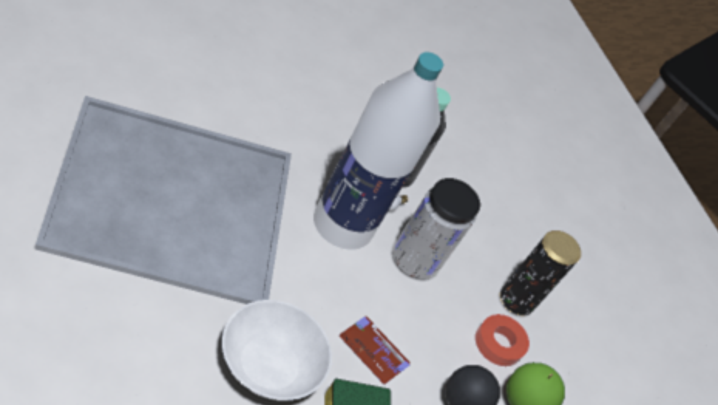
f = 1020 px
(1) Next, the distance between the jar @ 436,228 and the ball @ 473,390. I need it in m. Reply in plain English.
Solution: Roughly 0.21 m.
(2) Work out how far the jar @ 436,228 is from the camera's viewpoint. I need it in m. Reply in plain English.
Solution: It's roughly 1.30 m from the lens.
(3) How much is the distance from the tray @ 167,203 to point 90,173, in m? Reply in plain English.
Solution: 0.11 m
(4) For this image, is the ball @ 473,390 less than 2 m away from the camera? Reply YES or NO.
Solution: YES
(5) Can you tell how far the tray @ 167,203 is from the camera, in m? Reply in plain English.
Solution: It's 1.32 m away.
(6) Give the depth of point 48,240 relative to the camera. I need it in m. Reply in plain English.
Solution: 1.22 m or so.
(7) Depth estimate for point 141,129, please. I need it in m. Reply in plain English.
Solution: Maybe 1.38 m.
